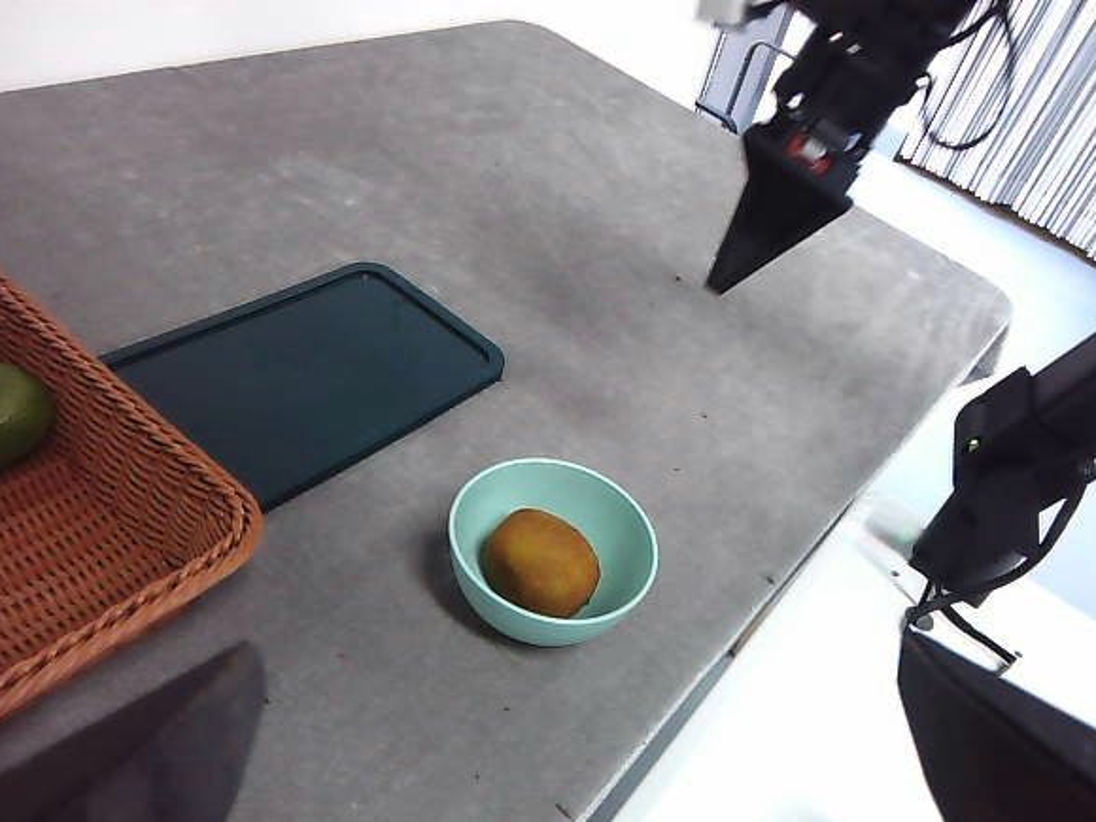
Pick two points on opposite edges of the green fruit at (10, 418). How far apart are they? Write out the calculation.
True span ≈ 5.3 cm
Endpoints: (10, 365), (10, 463)
Span in pixels = 463 - 365 = 98 px
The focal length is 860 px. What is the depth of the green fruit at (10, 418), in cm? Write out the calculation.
Depth = focal length × true span / span in pixels = 860 × 5.3 / 98 = 46.5 cm
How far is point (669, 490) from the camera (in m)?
0.62
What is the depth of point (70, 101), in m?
0.78
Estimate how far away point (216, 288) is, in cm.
64.8
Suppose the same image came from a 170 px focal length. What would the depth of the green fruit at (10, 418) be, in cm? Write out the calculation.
Depth = focal length × true span / span in pixels = 170 × 5.3 / 98 = 9.2 cm
